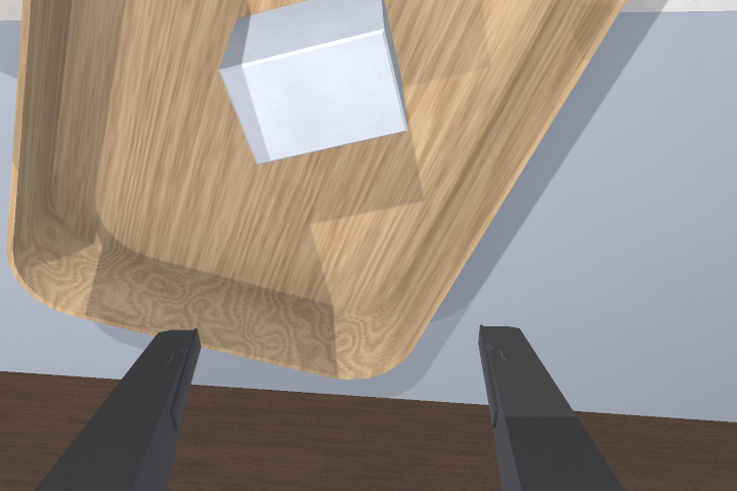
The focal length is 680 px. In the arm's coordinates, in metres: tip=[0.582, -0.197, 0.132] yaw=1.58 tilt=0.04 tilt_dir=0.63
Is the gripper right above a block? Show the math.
Block: pixel (313, 77)
Going straight down, the gripper lands at: (343, 89)
Gap right in the picture ≈ -0.011 m
Gap up in the picture ≈ 0.005 m
Picture right, in the arm's axes = (cos(yaw), sin(yaw)) = (cos(1.58), sin(1.58)) = (-0.009, 1.000)
Picture up, in the arm's axes = (-sin(yaw), cos(yaw)) = (-1.000, -0.009)
Move = gap right × picture right + gap up × picture up = -0.011 × (-0.009, 1.000) + 0.005 × (-1.000, -0.009) = (-0.005, -0.011) m
New position = tip + move = (0.582, -0.197) + (-0.005, -0.011) = (0.577, -0.208) m
Distance to move = √((-0.005)² + (-0.011)²) = 0.012 m
Lined up (within 0.02 m)? 0.012 < 0.02, so yes
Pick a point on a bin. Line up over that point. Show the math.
Bin: pixel (286, 237)
Going straight down, the gripper lands at: (343, 89)
Gap right in the picture ≈ -0.037 m
Gap up in the picture ≈ -0.111 m
Picture right, in the arm's axes = (cos(yaw), sin(yaw)) = (cos(1.58), sin(1.58)) = (-0.009, 1.000)
Picture up, in the arm's axes = (-sin(yaw), cos(yaw)) = (-1.000, -0.009)
Move = gap right × picture right + gap up × picture up = -0.037 × (-0.009, 1.000) + (-0.111) × (-1.000, -0.009) = (0.111, -0.036) m
New position = tip + move = (0.582, -0.197) + (0.111, -0.036) = (0.693, -0.233) m
Distance to move = √(0.111² + (-0.036)²) = 0.117 m
Lined up to begin with (within 0.02 m)? 0.117 ≥ 0.02, so no
